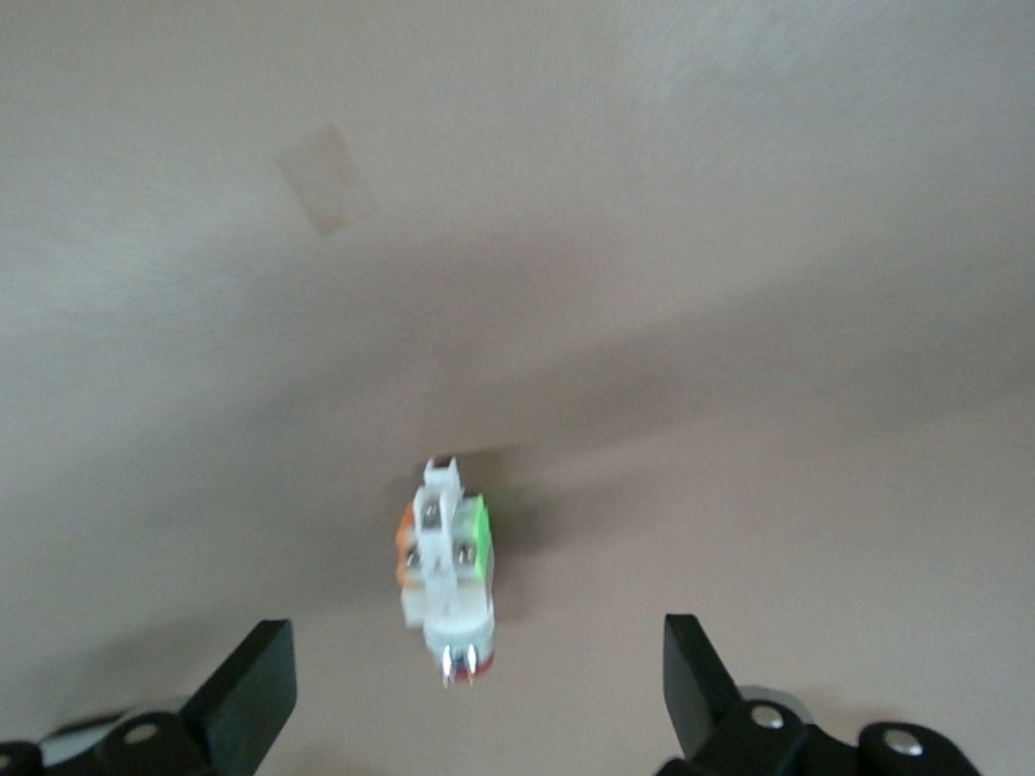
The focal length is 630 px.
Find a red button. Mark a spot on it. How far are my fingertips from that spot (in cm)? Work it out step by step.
Where the fingertips would meet: at (483, 631), depth: about 16.4 cm
Red button: at (445, 566), depth: about 21.5 cm
Forward = object depth - fingertip depth = 21.5 - 16.4 = 5.1 cm
Right of the fingertips: about -1.6 cm
Down from the fingertips: about -0.3 cm
Distance = sqrt(forward^2 + right^2 + down^2) = sqrt(5.1^2 + (-1.6)^2 + (-0.3)^2) = 5.4 cm
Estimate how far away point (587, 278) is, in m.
0.21
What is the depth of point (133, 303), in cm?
21.5
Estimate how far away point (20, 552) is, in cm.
25.3
